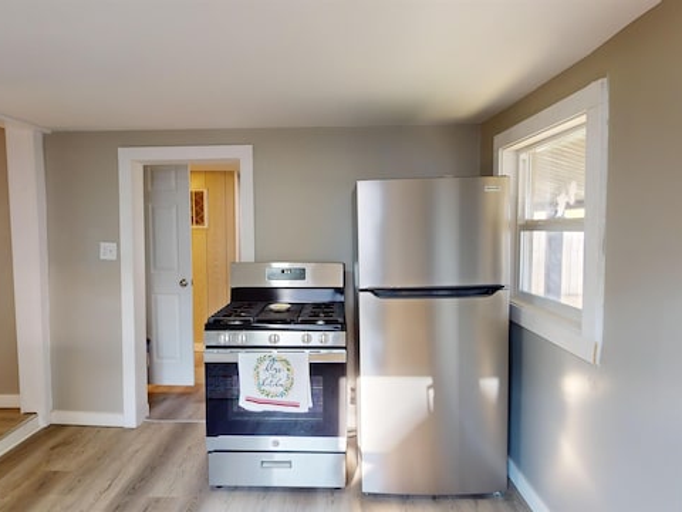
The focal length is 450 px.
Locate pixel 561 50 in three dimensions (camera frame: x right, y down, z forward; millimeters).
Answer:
(845, -788, 1774)

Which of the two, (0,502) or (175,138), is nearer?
(0,502)

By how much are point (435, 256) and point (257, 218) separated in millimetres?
1386

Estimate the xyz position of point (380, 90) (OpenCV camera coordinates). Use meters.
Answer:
(0.19, -0.82, 2.25)

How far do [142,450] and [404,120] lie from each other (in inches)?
105

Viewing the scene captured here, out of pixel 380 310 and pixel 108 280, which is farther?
pixel 108 280

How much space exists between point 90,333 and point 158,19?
245 centimetres

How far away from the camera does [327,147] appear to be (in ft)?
10.1

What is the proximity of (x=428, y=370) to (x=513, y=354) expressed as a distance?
56 cm

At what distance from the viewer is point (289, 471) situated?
236 cm

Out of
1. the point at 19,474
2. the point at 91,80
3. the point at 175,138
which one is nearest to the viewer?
the point at 91,80

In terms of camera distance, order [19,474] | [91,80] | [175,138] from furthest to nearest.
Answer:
[175,138], [19,474], [91,80]

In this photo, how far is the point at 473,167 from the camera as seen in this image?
313 centimetres

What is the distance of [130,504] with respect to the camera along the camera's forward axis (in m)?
2.25

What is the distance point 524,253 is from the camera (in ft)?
8.56

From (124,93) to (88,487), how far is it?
2.09 meters

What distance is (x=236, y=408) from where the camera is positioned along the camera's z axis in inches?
91.8

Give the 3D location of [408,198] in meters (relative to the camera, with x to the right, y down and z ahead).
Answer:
(0.32, -0.28, 2.21)

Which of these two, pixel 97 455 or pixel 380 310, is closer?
pixel 380 310

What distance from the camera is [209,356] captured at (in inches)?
90.0

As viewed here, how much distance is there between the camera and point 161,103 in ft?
7.85

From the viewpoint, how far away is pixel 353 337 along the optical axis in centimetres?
313

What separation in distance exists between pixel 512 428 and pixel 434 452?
0.52m
